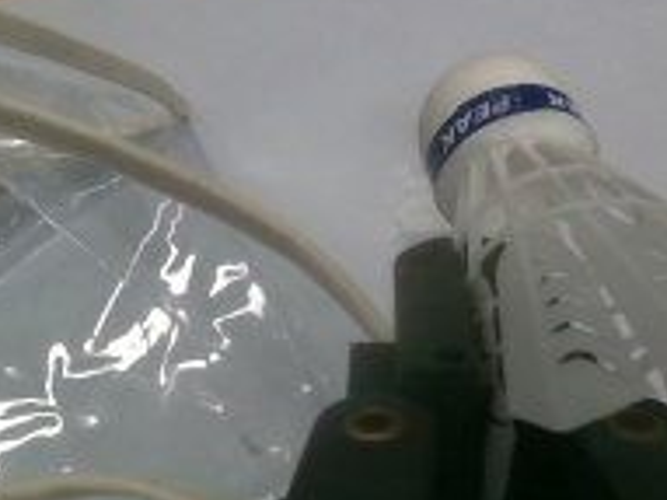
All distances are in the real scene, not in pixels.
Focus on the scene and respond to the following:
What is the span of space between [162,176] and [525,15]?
0.326 metres

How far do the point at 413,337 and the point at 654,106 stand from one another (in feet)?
1.318

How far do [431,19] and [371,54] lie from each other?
44mm

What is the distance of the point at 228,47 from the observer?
38.3cm

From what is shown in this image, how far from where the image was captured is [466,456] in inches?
3.14

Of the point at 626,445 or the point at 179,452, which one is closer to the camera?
the point at 626,445

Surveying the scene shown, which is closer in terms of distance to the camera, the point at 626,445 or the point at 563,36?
the point at 626,445

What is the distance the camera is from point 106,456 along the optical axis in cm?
32.0

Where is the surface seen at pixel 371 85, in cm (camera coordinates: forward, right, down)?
(39.5, 2.1, -8.5)

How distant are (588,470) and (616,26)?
0.433 metres

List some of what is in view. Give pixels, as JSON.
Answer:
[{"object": "held shuttlecock", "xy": [626, 309]}]

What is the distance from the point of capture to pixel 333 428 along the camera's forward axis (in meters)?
0.072

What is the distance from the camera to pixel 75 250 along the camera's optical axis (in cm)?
33.8

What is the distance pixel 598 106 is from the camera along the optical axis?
16.71 inches

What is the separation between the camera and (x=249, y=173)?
36.8 centimetres

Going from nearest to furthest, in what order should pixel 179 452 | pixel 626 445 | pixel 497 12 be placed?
pixel 626 445 → pixel 179 452 → pixel 497 12

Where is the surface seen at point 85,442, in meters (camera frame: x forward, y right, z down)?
(0.320, -0.101, 0.079)

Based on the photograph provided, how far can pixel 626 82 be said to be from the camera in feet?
1.421
